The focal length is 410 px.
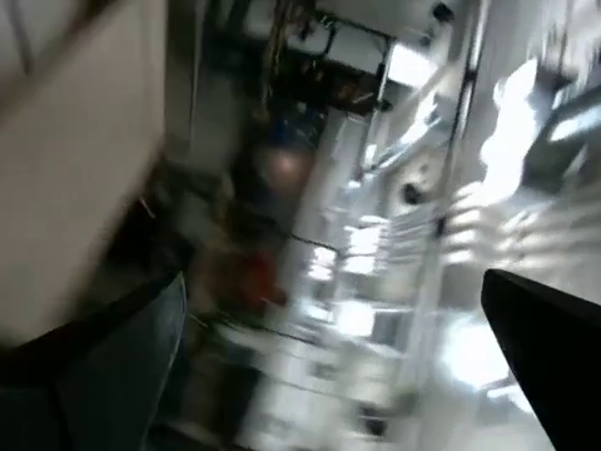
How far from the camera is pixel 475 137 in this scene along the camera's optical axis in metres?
2.469

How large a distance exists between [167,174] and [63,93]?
2894mm

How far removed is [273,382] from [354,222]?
151.8 cm

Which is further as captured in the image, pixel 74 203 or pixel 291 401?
pixel 291 401

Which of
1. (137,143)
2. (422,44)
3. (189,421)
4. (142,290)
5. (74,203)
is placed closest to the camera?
(142,290)

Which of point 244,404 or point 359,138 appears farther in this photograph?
point 359,138

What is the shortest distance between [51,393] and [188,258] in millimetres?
3035

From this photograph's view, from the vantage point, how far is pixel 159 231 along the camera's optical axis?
2.901 metres

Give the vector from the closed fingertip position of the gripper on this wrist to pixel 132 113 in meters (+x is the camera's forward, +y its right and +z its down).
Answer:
(0.270, -0.168, -0.122)

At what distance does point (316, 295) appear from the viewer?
11.132 feet

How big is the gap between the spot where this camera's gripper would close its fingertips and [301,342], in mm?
3275

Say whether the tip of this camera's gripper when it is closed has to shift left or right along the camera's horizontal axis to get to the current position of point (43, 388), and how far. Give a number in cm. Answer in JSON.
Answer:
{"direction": "left", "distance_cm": 4.7}

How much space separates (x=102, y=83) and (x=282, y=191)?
10.986ft

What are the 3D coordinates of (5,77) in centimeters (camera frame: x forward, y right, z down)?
(22.2, -16.1, -8.1)

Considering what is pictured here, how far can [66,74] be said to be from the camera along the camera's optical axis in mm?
250

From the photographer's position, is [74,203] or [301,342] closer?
[74,203]

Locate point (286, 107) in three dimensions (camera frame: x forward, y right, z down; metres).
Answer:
(3.796, -0.133, -1.102)

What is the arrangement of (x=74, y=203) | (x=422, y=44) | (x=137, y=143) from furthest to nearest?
(x=422, y=44)
(x=137, y=143)
(x=74, y=203)

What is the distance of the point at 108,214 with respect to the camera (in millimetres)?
398

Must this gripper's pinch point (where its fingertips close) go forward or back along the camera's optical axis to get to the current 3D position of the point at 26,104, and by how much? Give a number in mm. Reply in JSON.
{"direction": "forward", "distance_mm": 113}

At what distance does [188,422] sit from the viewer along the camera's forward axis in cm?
292.9

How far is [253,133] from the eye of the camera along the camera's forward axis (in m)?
3.693

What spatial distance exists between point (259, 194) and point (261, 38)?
1.294 meters

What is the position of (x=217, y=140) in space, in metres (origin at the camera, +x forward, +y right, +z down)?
(3.580, -0.728, -0.740)

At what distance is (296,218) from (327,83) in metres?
1.300

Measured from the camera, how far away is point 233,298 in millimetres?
3211

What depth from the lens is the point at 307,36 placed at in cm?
358.2
